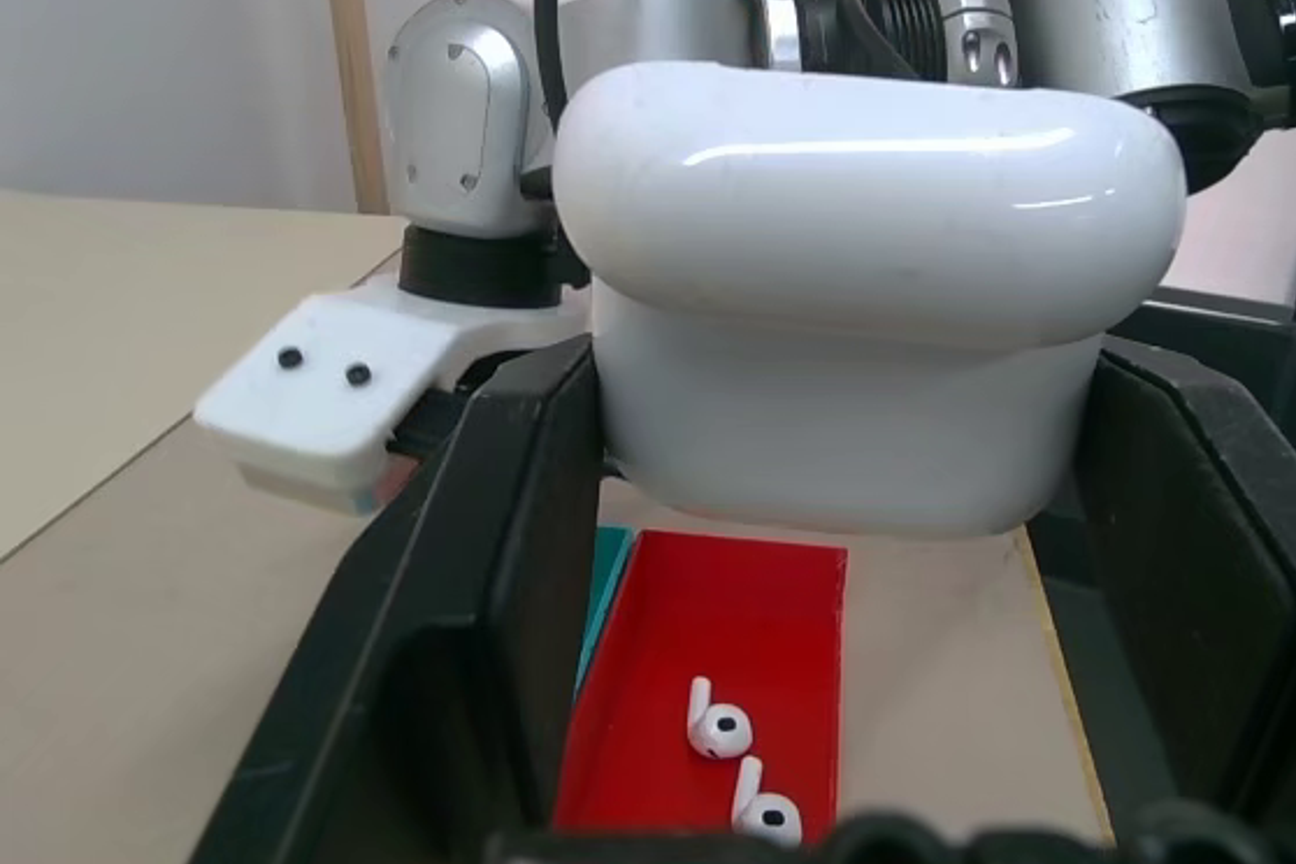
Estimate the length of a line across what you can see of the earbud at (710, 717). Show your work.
Actual size ≈ 1.8 cm
Edges: (688, 717), (749, 717)
Size in the image = 749 - 688 = 61 px
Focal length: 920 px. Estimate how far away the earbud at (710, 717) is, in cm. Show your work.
Distance from the camera = focal length * actual size / size in the image = 920 * 1.8 / 61 = 27.1 cm
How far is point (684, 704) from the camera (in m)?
0.278
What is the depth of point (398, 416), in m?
0.208
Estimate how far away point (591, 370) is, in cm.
9.5
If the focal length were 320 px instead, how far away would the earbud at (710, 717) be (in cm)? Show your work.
Distance from the camera = focal length * actual size / size in the image = 320 * 1.8 / 61 = 9.4 cm
